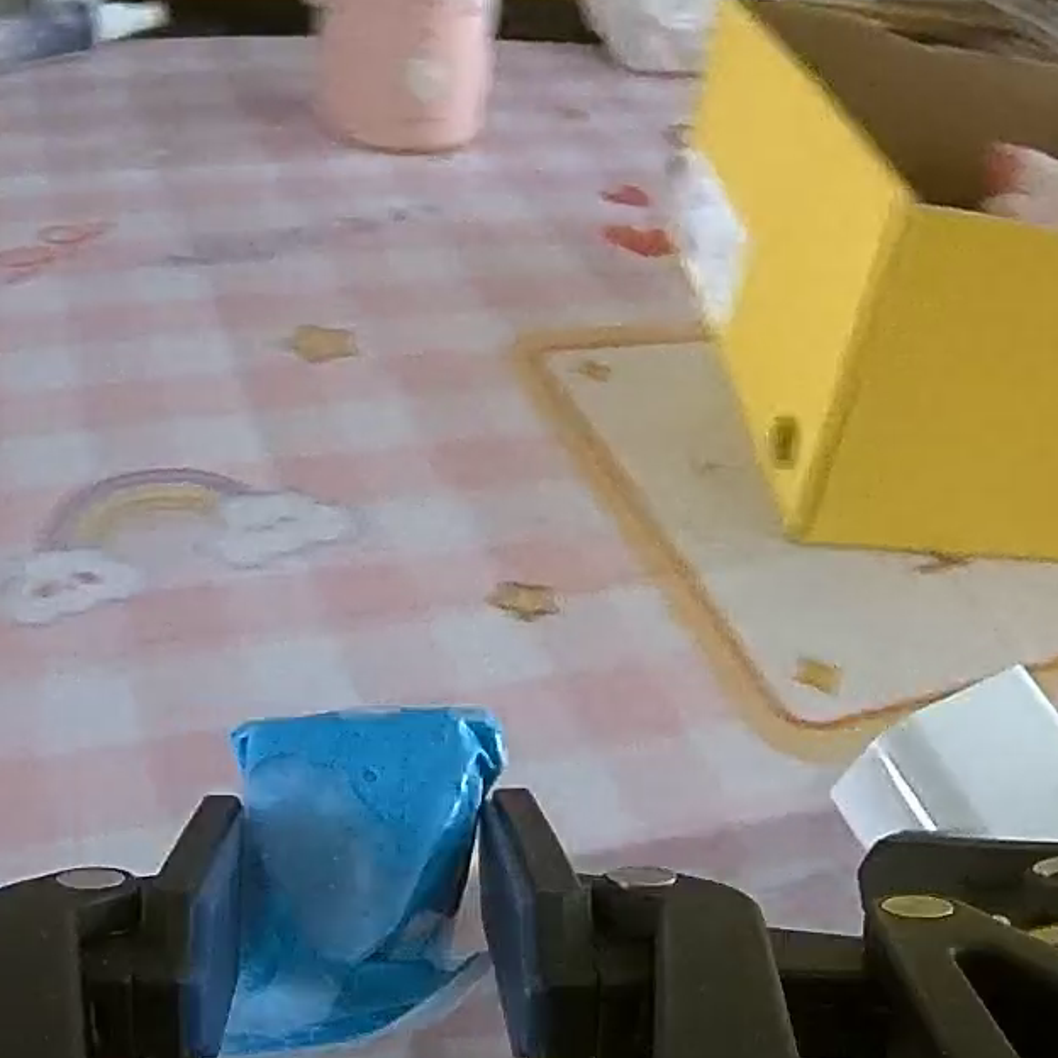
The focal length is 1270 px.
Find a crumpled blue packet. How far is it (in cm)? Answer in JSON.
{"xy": [355, 874], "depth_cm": 13.8}
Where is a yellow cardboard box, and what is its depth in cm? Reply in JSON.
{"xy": [1052, 350], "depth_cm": 32.8}
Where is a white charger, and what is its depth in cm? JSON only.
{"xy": [984, 772], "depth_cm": 19.1}
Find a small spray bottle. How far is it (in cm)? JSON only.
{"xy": [60, 29], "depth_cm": 66.6}
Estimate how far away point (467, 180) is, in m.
0.587
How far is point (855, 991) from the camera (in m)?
0.090
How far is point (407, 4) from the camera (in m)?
0.557
